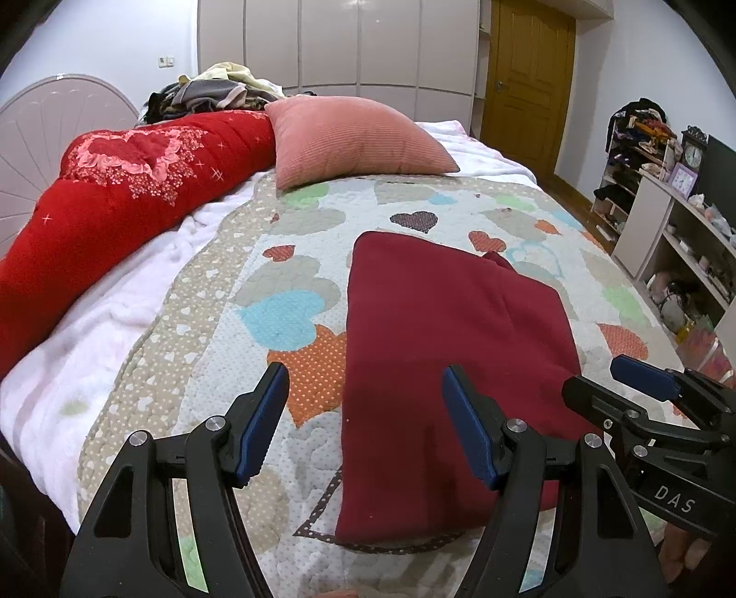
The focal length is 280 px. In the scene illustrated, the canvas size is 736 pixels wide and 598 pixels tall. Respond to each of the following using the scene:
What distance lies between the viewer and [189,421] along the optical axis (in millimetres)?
189

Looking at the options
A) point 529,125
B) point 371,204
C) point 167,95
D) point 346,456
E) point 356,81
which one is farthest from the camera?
point 529,125

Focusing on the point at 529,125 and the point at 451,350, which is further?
the point at 529,125

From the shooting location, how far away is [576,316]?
0.931 feet

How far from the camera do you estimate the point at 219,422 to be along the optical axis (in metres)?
0.073

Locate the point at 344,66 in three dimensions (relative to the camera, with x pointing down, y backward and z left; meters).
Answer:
(-1.660, -1.494, 0.139)

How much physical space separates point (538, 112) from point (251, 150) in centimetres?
297.1

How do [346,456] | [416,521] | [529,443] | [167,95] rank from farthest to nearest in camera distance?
[167,95], [346,456], [416,521], [529,443]

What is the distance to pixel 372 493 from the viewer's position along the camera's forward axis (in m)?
0.129

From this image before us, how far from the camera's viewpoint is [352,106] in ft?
1.780

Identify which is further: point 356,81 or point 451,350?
point 356,81

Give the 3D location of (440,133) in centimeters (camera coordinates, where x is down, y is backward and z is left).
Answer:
(-72.1, -103.5, -33.1)

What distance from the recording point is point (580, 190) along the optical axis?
2094 mm

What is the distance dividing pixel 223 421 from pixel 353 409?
0.336ft

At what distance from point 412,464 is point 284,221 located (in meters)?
0.412

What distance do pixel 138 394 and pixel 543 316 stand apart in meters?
0.370

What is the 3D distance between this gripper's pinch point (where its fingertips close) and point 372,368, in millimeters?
49

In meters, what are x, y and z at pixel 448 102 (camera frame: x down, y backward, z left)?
(-1.459, -1.651, -0.625)

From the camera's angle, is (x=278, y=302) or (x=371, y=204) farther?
(x=371, y=204)

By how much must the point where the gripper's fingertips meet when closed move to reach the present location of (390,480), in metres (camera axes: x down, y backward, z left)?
(0.063, -0.001, -0.015)

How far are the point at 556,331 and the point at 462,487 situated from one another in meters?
0.147

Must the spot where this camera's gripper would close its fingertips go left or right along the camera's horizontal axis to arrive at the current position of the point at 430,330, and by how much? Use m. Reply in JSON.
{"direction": "right", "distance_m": 0.047}

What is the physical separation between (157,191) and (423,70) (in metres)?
1.989

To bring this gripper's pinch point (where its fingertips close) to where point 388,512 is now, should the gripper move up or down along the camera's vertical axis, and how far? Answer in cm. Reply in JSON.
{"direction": "down", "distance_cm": 7.7}

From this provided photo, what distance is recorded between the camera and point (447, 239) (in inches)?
15.71

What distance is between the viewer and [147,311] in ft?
0.919

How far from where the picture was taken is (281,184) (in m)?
0.486
